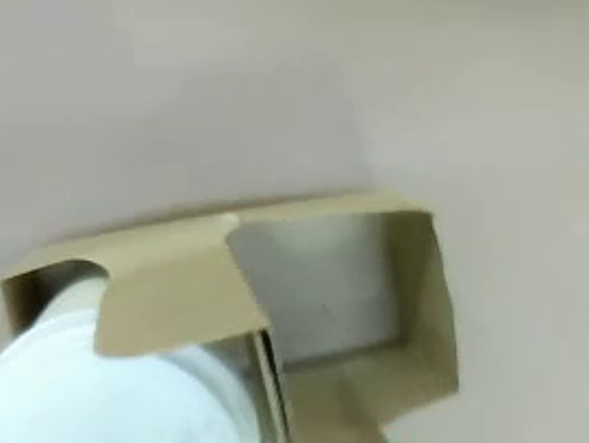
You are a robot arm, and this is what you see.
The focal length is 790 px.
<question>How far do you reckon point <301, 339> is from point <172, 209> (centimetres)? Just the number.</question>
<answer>9.6</answer>
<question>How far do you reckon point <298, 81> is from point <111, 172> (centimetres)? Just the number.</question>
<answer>10.4</answer>
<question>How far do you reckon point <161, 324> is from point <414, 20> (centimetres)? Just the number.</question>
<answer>25.9</answer>
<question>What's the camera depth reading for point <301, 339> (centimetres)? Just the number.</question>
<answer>41.0</answer>
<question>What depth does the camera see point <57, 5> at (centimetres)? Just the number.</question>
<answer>37.2</answer>
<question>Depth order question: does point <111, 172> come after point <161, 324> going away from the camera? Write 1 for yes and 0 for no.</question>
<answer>1</answer>
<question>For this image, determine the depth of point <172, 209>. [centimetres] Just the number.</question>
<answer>39.2</answer>
